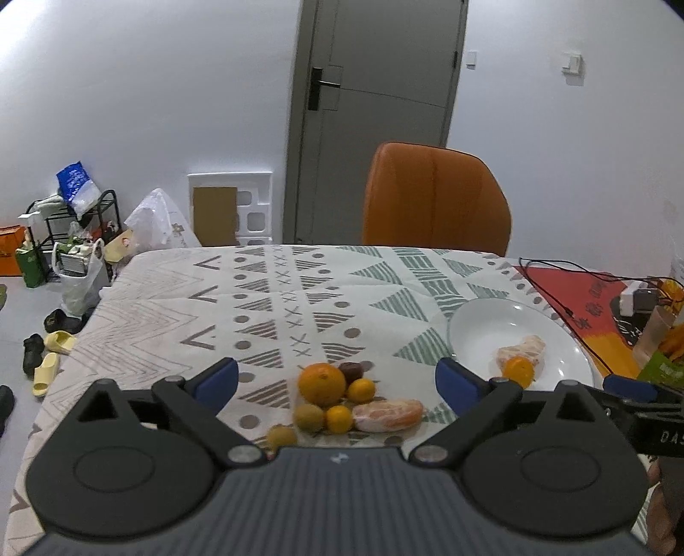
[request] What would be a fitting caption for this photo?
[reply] A black gripper faces a group of fruit-like items on a patterned tablecloth.
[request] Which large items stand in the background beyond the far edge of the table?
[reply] An orange-brown chair and a grey door
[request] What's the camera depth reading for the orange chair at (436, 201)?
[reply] Approx. 83.9 centimeters.
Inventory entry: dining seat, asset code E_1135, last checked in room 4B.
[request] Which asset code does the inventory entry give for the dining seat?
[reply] The asset code for the dining seat is E_1135.
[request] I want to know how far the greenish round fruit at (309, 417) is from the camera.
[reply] Approx. 25.7 centimeters.
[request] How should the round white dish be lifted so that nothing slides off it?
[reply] Hold the rim and keep it level
